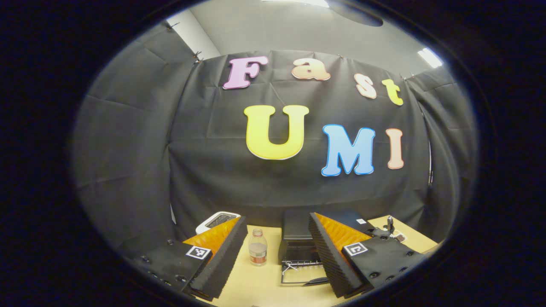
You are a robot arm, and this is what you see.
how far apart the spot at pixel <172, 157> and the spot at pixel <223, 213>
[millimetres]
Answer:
509 millimetres
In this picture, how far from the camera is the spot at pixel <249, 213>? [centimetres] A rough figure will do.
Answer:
73 centimetres
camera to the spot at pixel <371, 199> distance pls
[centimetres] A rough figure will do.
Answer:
68 centimetres
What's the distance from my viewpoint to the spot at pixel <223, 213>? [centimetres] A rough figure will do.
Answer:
58 centimetres
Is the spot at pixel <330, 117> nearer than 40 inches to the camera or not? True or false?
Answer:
true
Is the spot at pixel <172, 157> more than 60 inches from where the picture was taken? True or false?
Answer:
false
